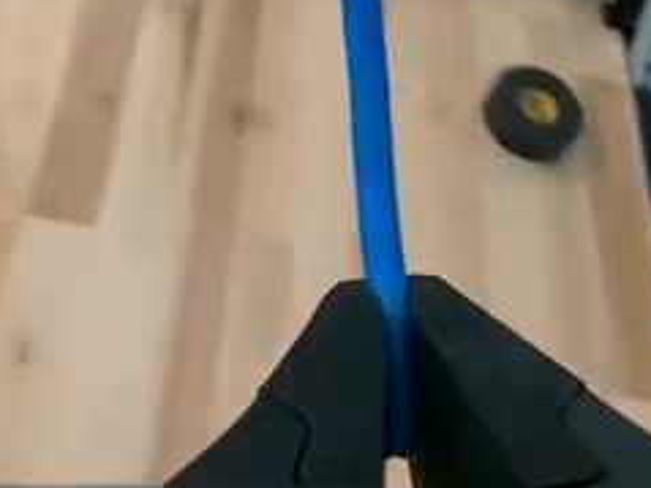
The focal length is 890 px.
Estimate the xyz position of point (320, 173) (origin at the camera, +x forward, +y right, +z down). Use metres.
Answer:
(0.620, -0.004, -0.050)

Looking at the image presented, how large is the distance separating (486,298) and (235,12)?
283mm

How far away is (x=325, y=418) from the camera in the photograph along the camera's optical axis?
70 mm

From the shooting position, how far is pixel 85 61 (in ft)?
1.986

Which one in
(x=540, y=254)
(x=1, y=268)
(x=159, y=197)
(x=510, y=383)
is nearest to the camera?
(x=510, y=383)

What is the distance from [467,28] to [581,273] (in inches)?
8.87

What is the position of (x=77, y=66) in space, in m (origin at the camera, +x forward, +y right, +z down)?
(0.602, -0.173, -0.124)

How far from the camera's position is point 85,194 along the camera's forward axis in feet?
1.843

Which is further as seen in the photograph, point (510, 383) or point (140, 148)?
point (140, 148)

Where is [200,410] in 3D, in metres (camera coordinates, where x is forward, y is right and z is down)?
(0.523, -0.073, 0.096)

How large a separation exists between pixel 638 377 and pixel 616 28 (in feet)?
1.071

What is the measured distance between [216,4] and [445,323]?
0.609m

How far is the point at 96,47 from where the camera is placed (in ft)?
2.013

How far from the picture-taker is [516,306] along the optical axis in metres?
0.617

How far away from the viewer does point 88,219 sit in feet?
1.823

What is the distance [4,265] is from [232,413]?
163 millimetres

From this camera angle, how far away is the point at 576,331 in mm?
622

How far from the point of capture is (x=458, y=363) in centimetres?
8.1

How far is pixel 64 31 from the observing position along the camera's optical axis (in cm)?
61.2

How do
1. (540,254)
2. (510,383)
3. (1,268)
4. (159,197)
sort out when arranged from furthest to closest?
(540,254)
(159,197)
(1,268)
(510,383)

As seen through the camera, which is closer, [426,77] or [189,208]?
[189,208]

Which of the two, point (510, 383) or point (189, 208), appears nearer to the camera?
point (510, 383)

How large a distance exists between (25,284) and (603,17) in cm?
54.5
